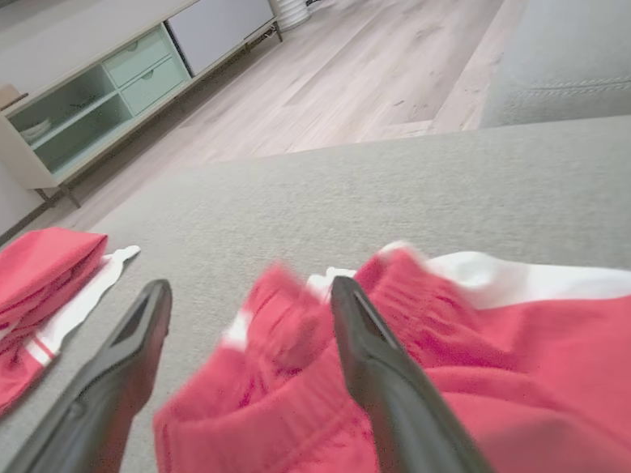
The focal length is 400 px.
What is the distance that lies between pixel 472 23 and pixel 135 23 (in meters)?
1.809

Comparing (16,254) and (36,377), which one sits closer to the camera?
(36,377)

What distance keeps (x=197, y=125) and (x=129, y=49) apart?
49.6cm

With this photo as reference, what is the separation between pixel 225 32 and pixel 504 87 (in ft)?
7.691

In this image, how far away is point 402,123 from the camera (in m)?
1.245

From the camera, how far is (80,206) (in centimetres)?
174.7

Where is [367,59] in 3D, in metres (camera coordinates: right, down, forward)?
(0.216, -0.765, 1.828)

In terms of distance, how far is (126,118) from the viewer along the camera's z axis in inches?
77.41

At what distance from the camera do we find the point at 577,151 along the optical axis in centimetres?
25.9

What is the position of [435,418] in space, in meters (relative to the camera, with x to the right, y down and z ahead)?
(0.020, 0.031, 0.070)

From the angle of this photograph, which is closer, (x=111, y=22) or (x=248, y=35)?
(x=111, y=22)

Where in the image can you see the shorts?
[576,389]

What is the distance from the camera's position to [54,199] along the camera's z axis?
1935mm

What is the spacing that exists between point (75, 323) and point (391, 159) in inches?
11.08

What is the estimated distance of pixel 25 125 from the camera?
66.11 inches

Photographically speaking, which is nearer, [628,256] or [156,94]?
[628,256]

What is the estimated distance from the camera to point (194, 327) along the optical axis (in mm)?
238

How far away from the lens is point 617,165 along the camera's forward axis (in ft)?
0.771
